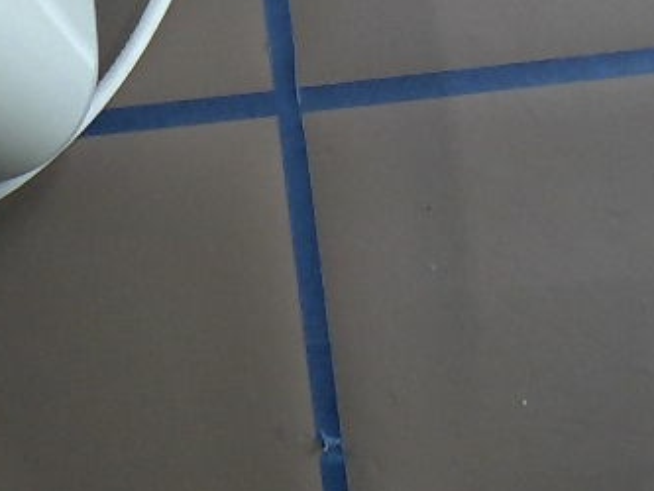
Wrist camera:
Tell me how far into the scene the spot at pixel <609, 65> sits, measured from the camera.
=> The spot at pixel <609, 65> sits about 353 millimeters away.
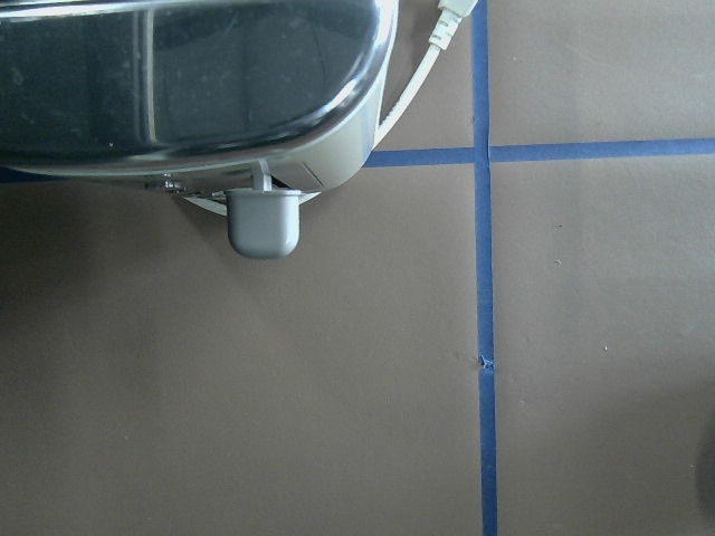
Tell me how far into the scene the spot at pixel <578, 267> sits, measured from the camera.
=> The spot at pixel <578, 267> sits about 335 millimeters away.
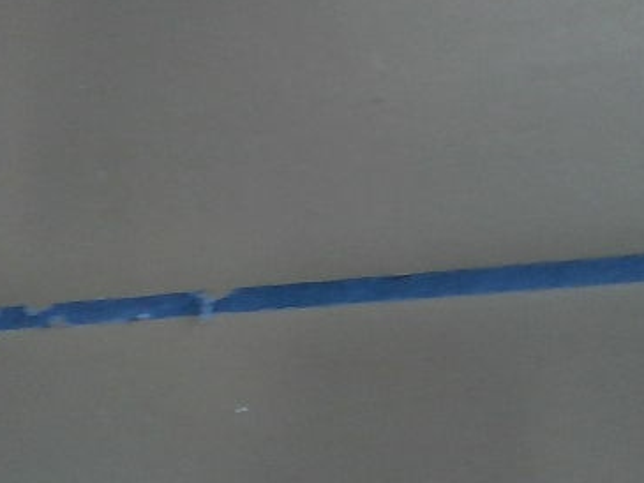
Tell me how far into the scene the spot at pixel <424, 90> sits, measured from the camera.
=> The spot at pixel <424, 90> sits about 324 millimeters away.
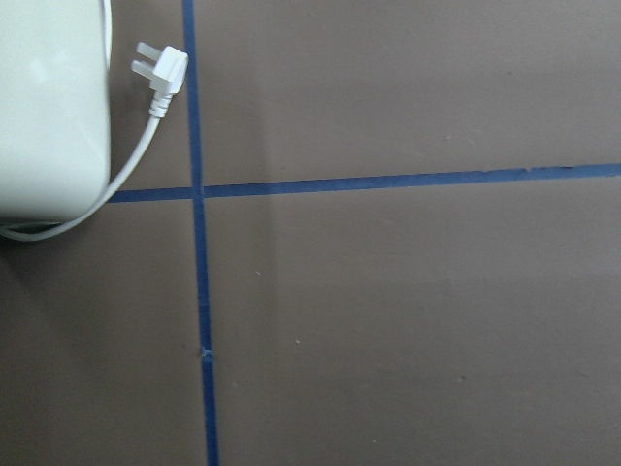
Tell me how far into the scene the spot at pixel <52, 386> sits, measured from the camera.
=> The spot at pixel <52, 386> sits about 390 millimeters away.
